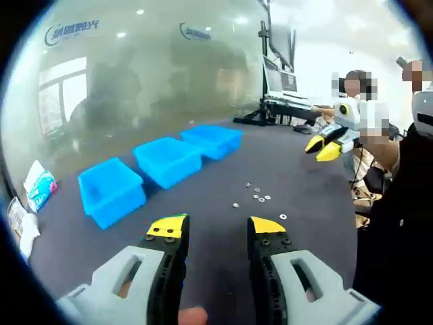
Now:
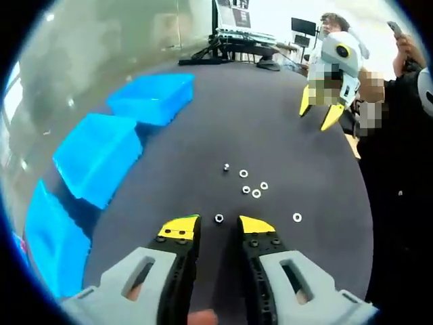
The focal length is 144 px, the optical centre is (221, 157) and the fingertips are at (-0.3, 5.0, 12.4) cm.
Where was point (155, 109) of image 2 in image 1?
[214, 147]
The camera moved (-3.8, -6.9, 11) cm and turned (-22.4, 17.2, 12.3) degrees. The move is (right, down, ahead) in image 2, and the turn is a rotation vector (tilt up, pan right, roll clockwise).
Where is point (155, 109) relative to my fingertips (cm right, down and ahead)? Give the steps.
In image 1: (214, 147)
Lens distortion: too large to triangulate
Estimated depth ≈ 19.3 cm
Right of the camera ≈ -9.8 cm
Down from the camera ≈ -7.3 cm
Offset = (right, down, depth) − fingertips = (-9.8, -7.3, 19.3) − (-0.3, 5.0, 12.4) = (-9.5, -12.3, 6.9) cm
Would the fingertips close on that exact spot? no
